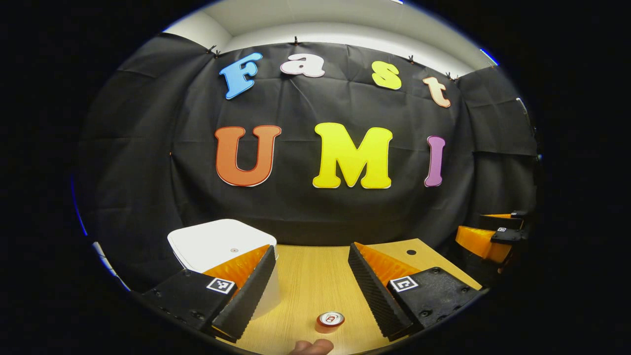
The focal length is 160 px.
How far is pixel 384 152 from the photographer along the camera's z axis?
608mm

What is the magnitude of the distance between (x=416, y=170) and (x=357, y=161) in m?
0.306

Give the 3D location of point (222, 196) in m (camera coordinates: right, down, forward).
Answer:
(-0.398, 0.079, 0.601)

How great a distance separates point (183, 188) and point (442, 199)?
1.345 m

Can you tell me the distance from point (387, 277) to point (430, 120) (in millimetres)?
857

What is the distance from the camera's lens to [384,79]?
609mm

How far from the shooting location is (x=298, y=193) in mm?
614

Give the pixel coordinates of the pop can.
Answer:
(330,320)

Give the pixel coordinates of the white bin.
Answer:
[217,241]

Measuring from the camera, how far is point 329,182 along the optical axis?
0.607 m

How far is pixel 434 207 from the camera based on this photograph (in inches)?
25.20

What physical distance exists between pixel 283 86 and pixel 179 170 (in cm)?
68.3

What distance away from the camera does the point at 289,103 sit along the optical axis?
1.963 ft

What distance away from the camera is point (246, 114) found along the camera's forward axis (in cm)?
59.2

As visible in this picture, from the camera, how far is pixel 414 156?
0.618 metres

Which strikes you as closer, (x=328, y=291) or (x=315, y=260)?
(x=328, y=291)

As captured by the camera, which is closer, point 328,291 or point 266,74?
point 328,291

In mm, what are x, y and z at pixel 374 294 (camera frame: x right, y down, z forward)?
(38, 79, 67)

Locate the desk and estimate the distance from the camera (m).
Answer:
(305,276), 0.465 m
